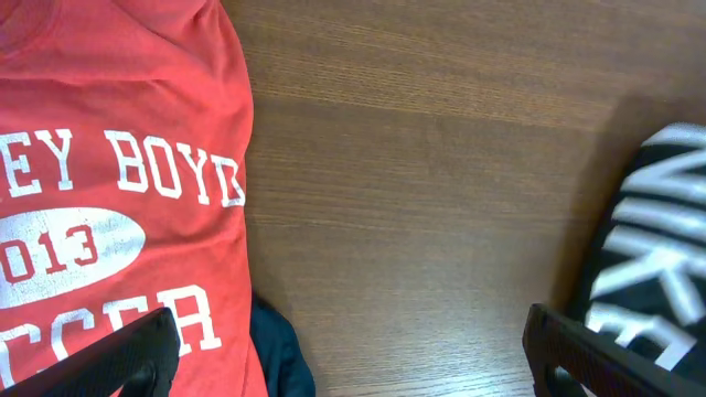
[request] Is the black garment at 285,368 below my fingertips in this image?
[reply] Yes.
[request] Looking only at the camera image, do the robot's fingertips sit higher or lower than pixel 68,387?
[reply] Higher.
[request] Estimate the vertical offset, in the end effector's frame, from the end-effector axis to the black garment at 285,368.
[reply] 17.8 cm down.
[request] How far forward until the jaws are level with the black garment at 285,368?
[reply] 12.8 cm.
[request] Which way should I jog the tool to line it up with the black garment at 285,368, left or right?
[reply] Left.
